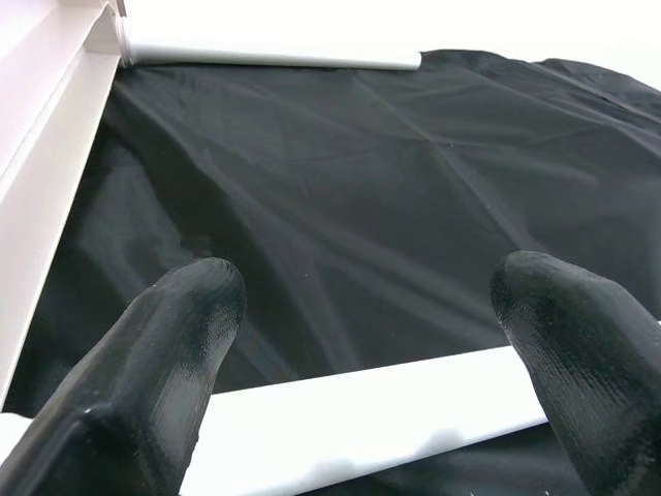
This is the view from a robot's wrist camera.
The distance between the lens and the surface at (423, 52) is 61.9cm.
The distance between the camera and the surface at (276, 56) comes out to 54.4cm.
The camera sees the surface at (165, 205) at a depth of 31.7cm.
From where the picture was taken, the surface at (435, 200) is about 36.1cm away.
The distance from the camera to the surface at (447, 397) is 18.3cm.
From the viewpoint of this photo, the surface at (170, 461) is 6.6cm away.
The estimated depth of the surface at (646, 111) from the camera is 61.6cm.
